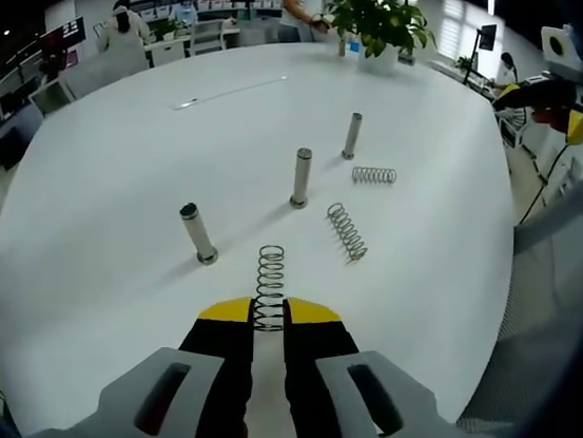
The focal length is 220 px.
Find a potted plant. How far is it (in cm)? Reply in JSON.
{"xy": [389, 25], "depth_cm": 48.3}
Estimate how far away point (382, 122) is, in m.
0.35
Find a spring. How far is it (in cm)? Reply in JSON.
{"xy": [270, 313], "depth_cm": 14.2}
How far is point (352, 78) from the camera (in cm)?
55.0
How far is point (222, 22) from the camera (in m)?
2.21
